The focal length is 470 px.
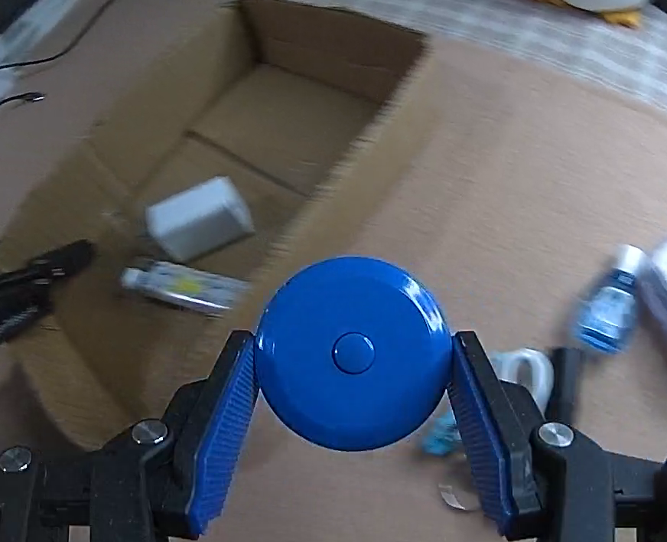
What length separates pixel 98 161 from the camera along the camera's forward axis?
27.8 cm

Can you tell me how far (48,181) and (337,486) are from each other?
0.244 m

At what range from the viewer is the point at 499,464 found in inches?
2.86

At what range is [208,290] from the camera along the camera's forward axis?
246mm

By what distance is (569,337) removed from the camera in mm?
210

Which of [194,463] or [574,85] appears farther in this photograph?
[574,85]

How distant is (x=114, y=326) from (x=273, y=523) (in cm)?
15.0

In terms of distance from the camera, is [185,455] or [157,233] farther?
[157,233]

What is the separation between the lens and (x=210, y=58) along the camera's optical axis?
30.5 cm

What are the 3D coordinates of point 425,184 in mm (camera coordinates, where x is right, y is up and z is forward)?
(53, 49, 264)

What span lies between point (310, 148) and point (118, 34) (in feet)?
1.063

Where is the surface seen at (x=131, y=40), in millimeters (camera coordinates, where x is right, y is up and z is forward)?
(-214, 233, 416)

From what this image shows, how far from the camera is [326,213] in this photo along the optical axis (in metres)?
0.204

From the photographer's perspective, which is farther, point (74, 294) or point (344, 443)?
point (74, 294)

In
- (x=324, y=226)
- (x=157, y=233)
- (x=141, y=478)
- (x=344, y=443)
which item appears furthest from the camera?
(x=157, y=233)

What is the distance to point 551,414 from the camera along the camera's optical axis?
186 millimetres

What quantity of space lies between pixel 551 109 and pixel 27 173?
17.38 inches

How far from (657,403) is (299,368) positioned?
0.184m

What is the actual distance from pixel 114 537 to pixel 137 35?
492mm

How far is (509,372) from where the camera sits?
195 millimetres

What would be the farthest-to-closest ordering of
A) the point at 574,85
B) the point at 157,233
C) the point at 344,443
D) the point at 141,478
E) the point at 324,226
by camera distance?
the point at 574,85
the point at 157,233
the point at 324,226
the point at 344,443
the point at 141,478

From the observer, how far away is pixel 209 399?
0.297 ft

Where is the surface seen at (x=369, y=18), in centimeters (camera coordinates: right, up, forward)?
(1.9, 14.2, 23.9)
